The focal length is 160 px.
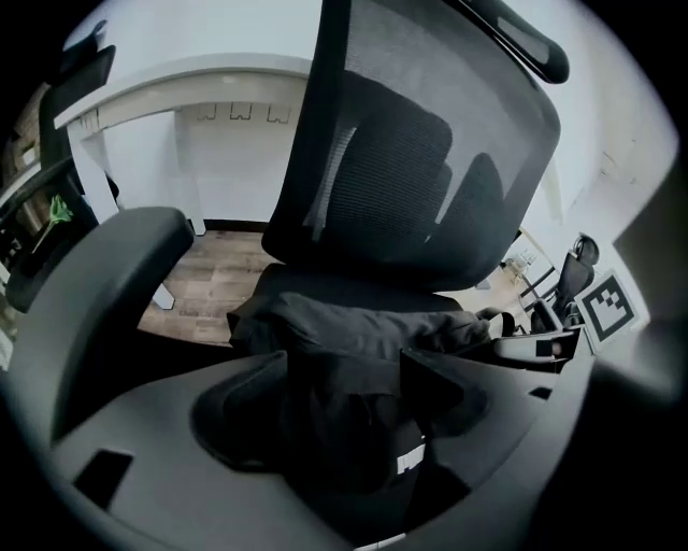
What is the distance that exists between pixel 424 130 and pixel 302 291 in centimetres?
28.8

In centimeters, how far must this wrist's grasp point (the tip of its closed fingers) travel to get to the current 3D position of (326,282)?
19.0

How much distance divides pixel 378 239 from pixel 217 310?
730 millimetres

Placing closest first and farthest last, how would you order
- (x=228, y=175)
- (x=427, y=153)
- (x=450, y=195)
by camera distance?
(x=427, y=153), (x=450, y=195), (x=228, y=175)

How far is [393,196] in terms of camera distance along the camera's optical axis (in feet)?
0.676

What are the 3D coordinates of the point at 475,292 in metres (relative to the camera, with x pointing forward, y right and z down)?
(1.262, 1.228, 0.173)

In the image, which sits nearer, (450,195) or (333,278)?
(450,195)

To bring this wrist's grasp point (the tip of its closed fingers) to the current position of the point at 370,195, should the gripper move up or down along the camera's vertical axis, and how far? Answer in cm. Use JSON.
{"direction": "up", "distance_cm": 15.9}

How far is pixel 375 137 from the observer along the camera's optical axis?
0.508ft

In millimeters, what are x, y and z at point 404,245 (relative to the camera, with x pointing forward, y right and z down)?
(266, 105, -48)

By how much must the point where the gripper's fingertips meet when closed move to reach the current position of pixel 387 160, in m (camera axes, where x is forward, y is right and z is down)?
(0.064, 0.046, -0.193)

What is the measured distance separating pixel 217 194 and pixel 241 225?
0.225 m

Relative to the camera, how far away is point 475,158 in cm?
16.5

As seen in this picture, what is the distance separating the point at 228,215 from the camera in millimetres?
789

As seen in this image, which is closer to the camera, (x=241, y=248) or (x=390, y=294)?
(x=390, y=294)

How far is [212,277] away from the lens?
0.670 m

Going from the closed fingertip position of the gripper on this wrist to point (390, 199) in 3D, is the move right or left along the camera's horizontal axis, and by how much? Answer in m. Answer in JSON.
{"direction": "right", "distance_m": 0.058}

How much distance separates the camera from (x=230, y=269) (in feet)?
2.385

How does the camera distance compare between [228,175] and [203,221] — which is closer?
[228,175]

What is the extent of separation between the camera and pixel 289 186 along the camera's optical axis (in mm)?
202

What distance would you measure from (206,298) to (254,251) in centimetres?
35.4

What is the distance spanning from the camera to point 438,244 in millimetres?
265

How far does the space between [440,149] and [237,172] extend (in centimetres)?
86.6

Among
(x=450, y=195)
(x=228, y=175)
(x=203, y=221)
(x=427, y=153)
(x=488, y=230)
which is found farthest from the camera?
(x=203, y=221)

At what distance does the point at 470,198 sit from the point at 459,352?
0.790 feet

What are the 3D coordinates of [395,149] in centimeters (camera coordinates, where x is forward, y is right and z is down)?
(16.4, 6.2, -15.1)

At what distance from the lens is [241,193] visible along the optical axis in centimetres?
71.7
